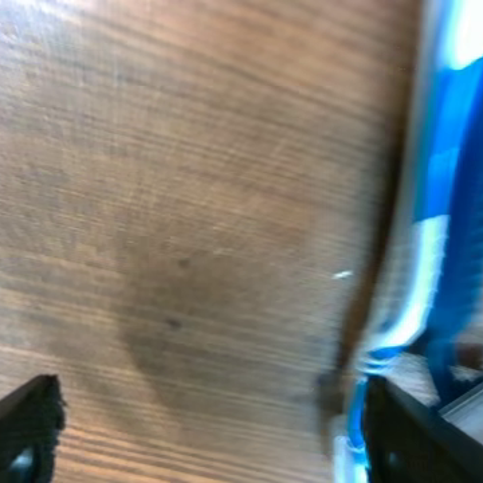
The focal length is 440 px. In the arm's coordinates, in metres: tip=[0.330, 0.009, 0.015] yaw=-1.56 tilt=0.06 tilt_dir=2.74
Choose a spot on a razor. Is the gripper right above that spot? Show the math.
Razor: at (462, 188)
Going straight down, the gripper lands at: (214, 313)
Error right in the picture ~ 0.055 m
Error up in the picture ~ 0.039 m
Picture right, in the arm's axes = (cos(yaw), sin(yaw)) = (cos(-1.56), sin(-1.56)) = (0.011, -1.000)
Picture up, in the arm's axes = (-sin(yaw), cos(yaw)) = (1.000, 0.011)
Move = error right * picture right + error up * picture up = 0.055 * (0.011, -1.000) + 0.039 * (1.000, 0.011) = (0.040, -0.055) m
New position = tip + move = (0.330, 0.009) + (0.040, -0.055) = (0.370, -0.046) m
Distance to move = sqrt(0.040**2 + (-0.055)**2) = 0.068 m
Lined up (within 0.02 m)? 0.068 >= 0.02, so no
